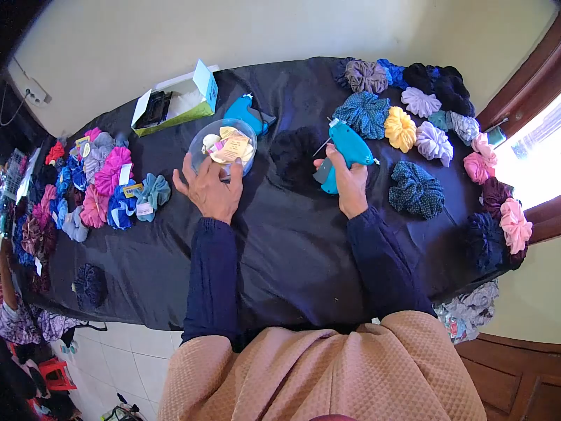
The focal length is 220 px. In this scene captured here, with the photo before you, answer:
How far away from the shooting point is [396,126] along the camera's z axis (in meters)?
0.425

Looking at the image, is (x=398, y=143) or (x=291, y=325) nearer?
(x=291, y=325)

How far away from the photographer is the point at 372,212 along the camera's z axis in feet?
1.143

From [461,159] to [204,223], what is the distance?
71.1 cm

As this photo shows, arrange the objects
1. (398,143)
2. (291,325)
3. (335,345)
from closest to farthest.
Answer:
(335,345)
(291,325)
(398,143)

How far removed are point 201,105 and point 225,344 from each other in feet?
1.702

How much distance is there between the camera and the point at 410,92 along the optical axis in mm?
474

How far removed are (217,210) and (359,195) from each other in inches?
9.84

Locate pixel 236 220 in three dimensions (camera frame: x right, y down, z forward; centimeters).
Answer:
(-8.7, 2.0, 42.5)

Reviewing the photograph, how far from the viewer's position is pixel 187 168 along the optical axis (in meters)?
0.374

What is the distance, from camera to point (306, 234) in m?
0.403

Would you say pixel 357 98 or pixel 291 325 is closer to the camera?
pixel 291 325

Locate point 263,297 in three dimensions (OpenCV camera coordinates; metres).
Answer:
(-0.035, 0.159, 0.376)

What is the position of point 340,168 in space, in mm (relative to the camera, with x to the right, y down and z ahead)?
(102, -74, 359)

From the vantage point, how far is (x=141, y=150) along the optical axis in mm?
502

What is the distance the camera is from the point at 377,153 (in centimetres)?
44.3

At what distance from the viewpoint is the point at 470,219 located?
0.340 meters

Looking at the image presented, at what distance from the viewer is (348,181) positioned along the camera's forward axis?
350 mm

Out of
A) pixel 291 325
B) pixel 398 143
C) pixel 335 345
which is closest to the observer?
pixel 335 345

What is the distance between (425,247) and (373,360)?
27.6cm

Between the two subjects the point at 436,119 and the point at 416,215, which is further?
the point at 436,119

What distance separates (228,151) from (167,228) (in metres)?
0.214

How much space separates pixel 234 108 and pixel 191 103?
14.5 cm
